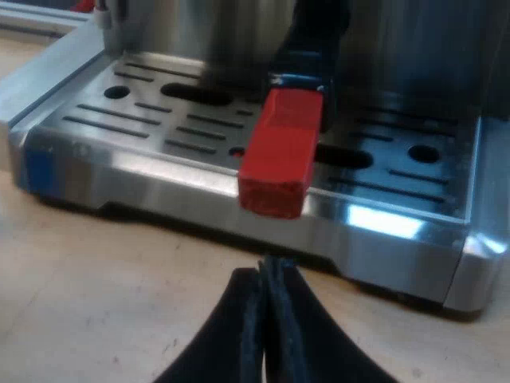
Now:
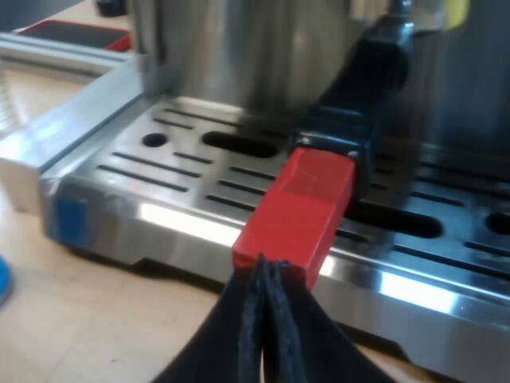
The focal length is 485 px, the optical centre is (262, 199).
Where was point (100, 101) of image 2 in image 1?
[64, 59]
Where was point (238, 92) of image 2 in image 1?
[197, 45]
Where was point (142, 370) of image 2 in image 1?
[114, 296]
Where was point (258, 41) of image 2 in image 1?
out of view
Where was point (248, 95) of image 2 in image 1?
[206, 48]
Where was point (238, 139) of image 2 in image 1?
[195, 89]
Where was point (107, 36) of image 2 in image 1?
out of view
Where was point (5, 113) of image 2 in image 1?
out of view
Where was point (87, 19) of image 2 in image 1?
out of view
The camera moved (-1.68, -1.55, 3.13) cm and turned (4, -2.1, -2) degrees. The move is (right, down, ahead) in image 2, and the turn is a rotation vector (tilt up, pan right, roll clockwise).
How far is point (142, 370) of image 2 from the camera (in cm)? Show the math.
Same point in image 1: (114, 296)
Lens distortion: small
Corrected for the turn = (114, 296) rotated by (-4, 2.1, 2) degrees = (127, 326)
Disparity in y = 326 - 370 = -44 px
Pixels from centre = 326 - 199 = 127 px
Depth = (focal length × move down - pixels from centre × move ahead) / disparity = (485 × (-1.55) - 127 × 3.13) / (-44) = (-751.75 - 397.51) / (-44) = -1149.26 / (-44) = 26.1 cm
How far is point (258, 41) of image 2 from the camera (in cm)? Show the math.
Same point in image 1: out of view, so can't triangulate
Depth by eye ≈ 31.9 cm
